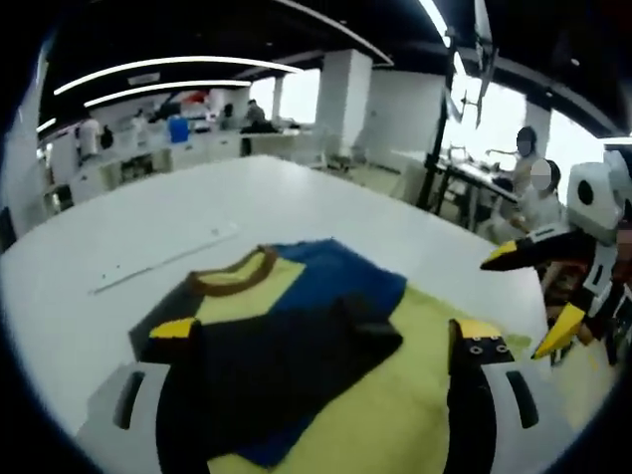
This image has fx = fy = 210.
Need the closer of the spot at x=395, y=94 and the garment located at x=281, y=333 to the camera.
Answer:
The garment located at x=281, y=333.
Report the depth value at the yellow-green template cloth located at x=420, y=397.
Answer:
5.4 in.
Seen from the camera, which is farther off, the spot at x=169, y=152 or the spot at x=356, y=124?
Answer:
The spot at x=356, y=124.
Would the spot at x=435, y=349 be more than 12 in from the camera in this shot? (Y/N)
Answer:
N.
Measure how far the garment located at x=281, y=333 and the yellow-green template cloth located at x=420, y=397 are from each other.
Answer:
6.0 in.
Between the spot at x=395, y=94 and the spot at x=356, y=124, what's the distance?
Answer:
50.0 in.
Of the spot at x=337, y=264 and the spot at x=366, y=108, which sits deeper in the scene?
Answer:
The spot at x=366, y=108.
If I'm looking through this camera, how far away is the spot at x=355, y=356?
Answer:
7.0 in.
